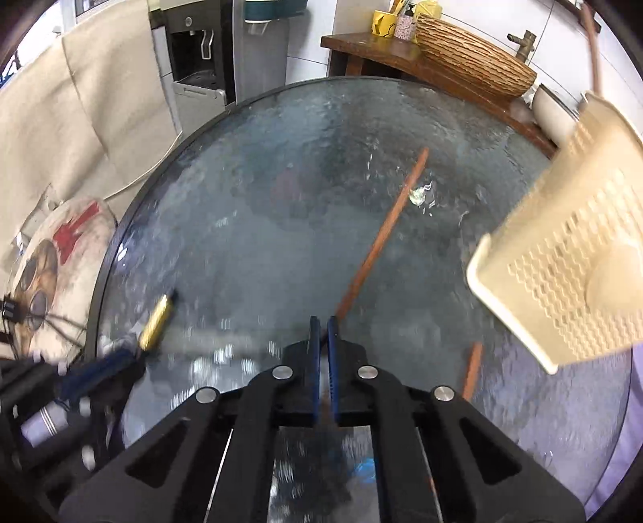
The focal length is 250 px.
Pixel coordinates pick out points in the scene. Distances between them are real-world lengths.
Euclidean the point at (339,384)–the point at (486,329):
0.132 meters
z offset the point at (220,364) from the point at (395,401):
0.060 meters
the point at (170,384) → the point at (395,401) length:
0.124 meters
